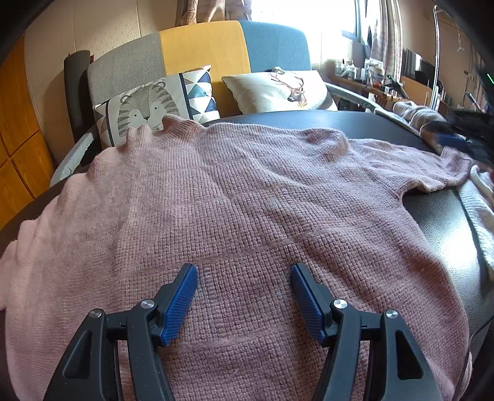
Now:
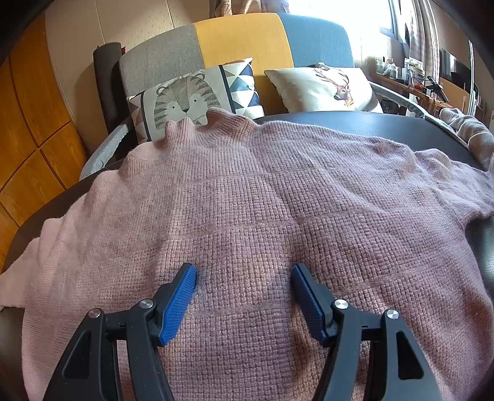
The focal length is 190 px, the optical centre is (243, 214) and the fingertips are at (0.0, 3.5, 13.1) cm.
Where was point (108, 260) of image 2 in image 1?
[79, 244]
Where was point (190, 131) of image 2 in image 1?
[147, 135]
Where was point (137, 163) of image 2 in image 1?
[102, 165]
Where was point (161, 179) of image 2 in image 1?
[122, 177]
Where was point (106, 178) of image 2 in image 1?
[76, 180]
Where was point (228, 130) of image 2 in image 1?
[178, 133]
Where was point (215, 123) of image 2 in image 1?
[169, 128]
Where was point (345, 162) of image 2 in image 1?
[275, 151]
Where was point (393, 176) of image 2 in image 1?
[321, 160]
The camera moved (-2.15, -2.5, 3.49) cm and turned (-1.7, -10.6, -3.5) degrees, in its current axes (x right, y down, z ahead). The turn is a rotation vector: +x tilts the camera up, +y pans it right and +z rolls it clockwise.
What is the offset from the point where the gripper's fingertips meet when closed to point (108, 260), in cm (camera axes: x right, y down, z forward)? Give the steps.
Match in image 1: (79, 244)
Lens distortion: too large to triangulate
Estimated depth ≈ 14.0 cm
Right of the camera ≈ -12.5 cm
Down from the camera ≈ 4.2 cm
Offset = (right, down, depth) - fingertips = (-12.5, 4.2, 14.0) - (0.0, 3.5, 13.1) = (-12.5, 0.7, 0.9) cm
Between the fingers? no
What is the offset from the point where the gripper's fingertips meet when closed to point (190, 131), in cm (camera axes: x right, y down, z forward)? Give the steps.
Match in image 1: (147, 135)
Lens distortion: too large to triangulate
Estimated depth ≈ 26.0 cm
Right of the camera ≈ -8.0 cm
Down from the camera ≈ -12.7 cm
Offset = (right, down, depth) - fingertips = (-8.0, -12.7, 26.0) - (0.0, 3.5, 13.1) = (-8.0, -16.2, 12.9) cm
Between the fingers? no
